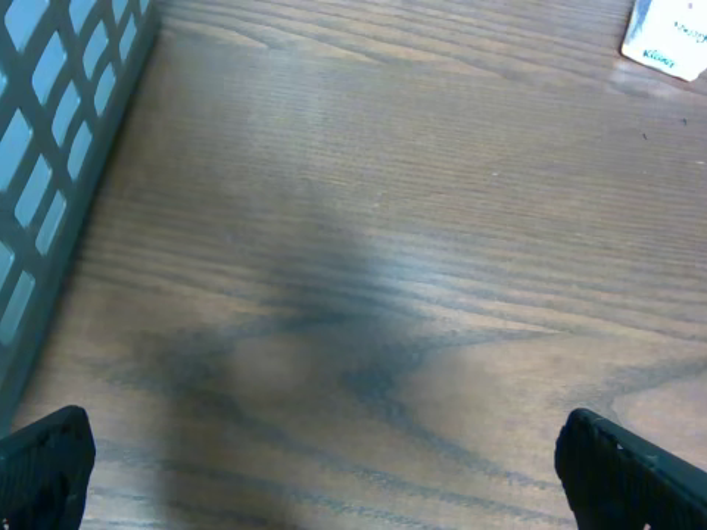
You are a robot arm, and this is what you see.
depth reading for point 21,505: 72 mm
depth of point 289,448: 205 mm
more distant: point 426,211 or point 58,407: Point 426,211
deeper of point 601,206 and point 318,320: Point 601,206
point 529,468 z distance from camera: 220 mm
